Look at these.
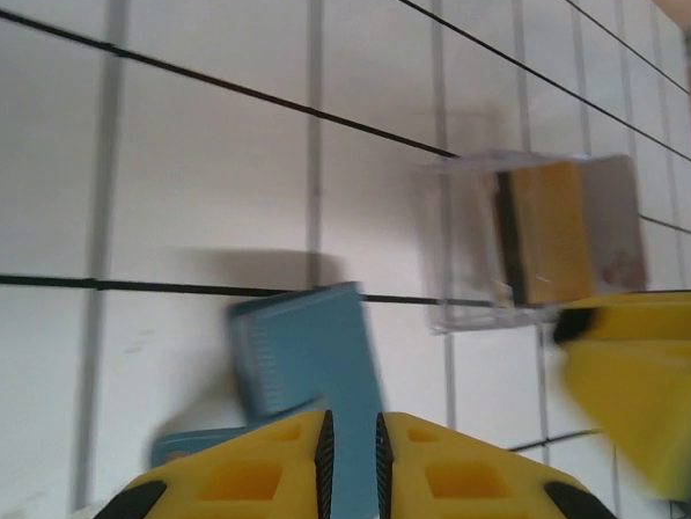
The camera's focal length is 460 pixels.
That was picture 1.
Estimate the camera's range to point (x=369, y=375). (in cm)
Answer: 21.4 centimetres
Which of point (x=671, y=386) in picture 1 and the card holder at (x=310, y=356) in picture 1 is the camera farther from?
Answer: the card holder at (x=310, y=356) in picture 1
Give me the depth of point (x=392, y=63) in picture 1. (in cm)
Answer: 29.2 centimetres
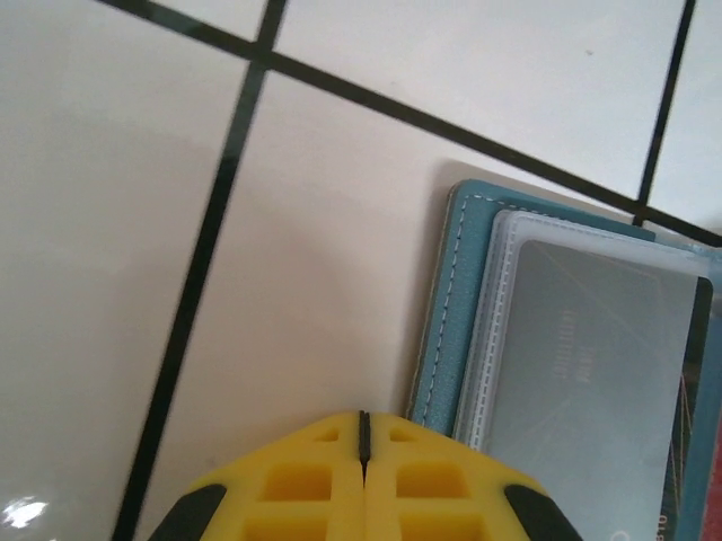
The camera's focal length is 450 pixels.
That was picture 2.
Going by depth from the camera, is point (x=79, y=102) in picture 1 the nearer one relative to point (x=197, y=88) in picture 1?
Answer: yes
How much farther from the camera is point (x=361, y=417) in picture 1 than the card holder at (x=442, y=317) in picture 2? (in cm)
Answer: 11.7 centimetres
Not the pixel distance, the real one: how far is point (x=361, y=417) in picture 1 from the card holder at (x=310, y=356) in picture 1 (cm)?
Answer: 4.2 centimetres
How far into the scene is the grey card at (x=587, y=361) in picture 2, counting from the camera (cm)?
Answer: 9.5 centimetres
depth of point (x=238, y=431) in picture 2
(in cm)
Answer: 8.6 centimetres
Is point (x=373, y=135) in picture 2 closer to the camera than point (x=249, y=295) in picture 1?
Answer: yes
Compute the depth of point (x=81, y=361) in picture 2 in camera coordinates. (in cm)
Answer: 7.8 centimetres
